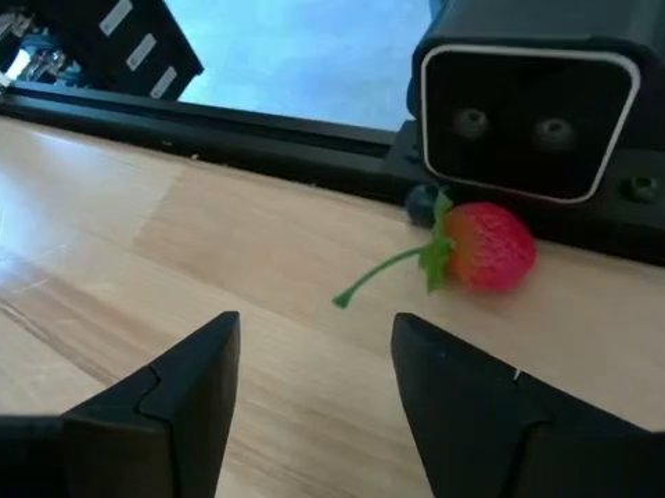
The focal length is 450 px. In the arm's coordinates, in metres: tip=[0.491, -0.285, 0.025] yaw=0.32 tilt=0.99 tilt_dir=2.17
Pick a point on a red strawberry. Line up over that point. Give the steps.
Red strawberry: pixel (489, 248)
Spot straight below the gripper: (348, 365)
Gap right in the image ≈ 0.044 m
Gap up in the image ≈ 0.020 m
Image right, in the arm's axes = (cos(yaw), sin(yaw)) = (cos(0.32), sin(0.32)) = (0.949, 0.315)
Image up, in the arm's axes = (-sin(yaw), cos(yaw)) = (-0.315, 0.949)
Move = gap right × image right + gap up × image up = 0.044 × (0.949, 0.315) + 0.020 × (-0.315, 0.949) = (0.035, 0.033) m
New position = tip + move = (0.491, -0.285) + (0.035, 0.033) = (0.526, -0.252) m
Distance to move = √(0.035² + 0.033²) = 0.048 m
Lined up to begin with (within 0.02 m)? 0.048 ≥ 0.02, so no
